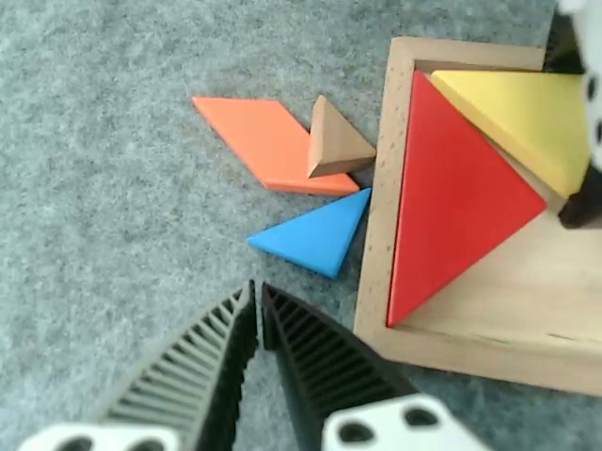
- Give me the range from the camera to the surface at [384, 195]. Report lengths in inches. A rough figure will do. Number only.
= 6
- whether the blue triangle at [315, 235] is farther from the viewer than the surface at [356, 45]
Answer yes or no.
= No.
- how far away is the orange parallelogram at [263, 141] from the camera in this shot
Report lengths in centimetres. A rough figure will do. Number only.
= 16
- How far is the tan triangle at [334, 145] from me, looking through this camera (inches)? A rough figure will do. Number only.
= 6
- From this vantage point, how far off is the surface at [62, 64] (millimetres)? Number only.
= 187
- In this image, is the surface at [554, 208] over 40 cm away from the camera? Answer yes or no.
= No.
